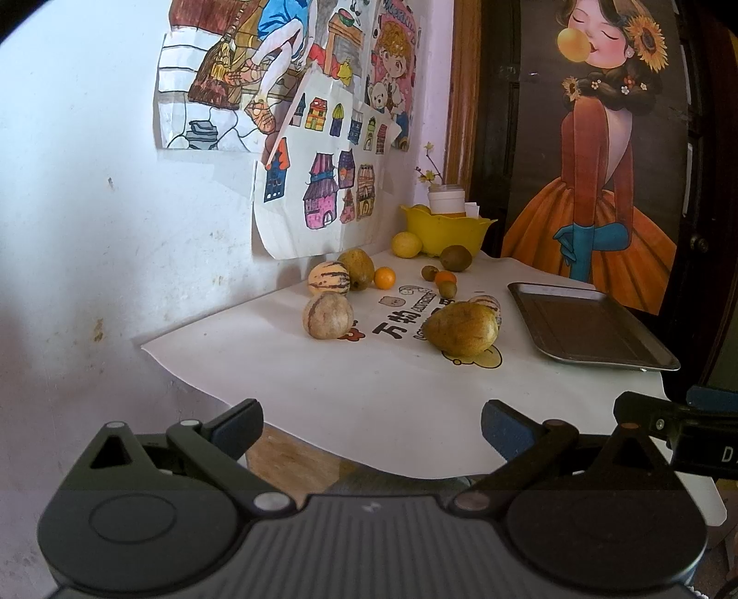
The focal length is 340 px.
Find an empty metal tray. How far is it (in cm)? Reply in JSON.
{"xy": [594, 327], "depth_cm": 42.0}
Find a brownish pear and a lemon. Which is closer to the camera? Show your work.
Brownish pear: pixel (460, 329), depth ≈ 29.7 cm
Lemon: pixel (407, 244), depth ≈ 68.3 cm
Depths: 29.7 < 68.3
Closer to the camera: brownish pear
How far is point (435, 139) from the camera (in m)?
0.782
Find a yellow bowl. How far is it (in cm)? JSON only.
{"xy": [444, 232], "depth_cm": 67.5}
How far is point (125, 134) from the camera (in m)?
0.191
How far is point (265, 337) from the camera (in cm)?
30.9
